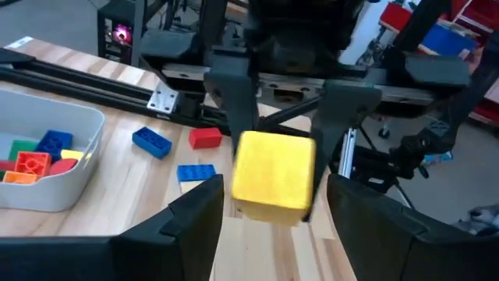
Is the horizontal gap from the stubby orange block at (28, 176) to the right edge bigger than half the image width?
Yes.
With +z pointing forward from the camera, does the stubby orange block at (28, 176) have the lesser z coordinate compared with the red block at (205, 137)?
Yes.
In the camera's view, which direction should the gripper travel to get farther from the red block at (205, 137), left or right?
Right.
